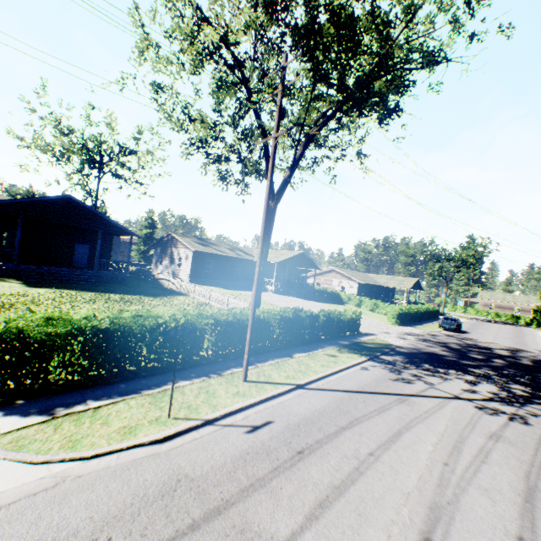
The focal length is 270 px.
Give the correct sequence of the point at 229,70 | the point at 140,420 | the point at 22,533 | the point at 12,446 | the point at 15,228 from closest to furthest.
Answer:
the point at 22,533 < the point at 12,446 < the point at 140,420 < the point at 229,70 < the point at 15,228

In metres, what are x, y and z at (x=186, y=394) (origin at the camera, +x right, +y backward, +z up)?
(-2.56, -8.23, -3.77)

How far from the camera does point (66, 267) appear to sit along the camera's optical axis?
76.6ft

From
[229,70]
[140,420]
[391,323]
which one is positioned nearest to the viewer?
[140,420]

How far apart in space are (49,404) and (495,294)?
94.1 m

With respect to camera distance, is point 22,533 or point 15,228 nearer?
point 22,533

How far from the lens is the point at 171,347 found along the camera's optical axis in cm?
988

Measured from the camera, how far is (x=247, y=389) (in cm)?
912

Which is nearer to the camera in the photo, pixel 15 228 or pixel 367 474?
pixel 367 474

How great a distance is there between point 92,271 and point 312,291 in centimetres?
3113

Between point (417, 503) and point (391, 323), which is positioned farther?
point (391, 323)

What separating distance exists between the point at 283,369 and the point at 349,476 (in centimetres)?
579

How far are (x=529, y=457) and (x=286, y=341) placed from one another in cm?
982

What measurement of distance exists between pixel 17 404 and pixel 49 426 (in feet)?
4.92

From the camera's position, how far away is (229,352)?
13109mm

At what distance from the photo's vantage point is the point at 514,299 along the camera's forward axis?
226 ft

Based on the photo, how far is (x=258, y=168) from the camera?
56.5 feet

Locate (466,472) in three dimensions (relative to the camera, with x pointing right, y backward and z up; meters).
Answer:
(4.61, -6.38, -4.77)

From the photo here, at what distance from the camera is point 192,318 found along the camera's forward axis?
10852 mm

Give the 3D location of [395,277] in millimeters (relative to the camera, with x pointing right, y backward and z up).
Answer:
(25640, -55625, -1478)

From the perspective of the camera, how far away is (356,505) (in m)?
5.02

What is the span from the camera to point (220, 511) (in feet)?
14.9

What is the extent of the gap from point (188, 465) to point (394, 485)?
4.31 meters
